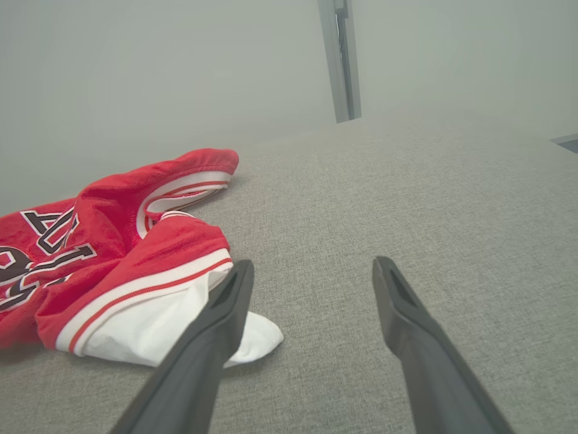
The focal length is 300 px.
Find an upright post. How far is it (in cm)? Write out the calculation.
Pixel: (339, 60)
Edges: (327, 61), (355, 58)
Size in pixels = √((355 - 327)² + (61 - 58)²) = 28 px
Actual size ≈ 6.5 cm
Distance from the camera = focal length × actual size / size in pixels = 300 × 6.5 / 28 = 69.6 cm
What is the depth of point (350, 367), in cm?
15.6
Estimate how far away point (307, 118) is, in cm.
72.8
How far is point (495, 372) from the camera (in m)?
0.143
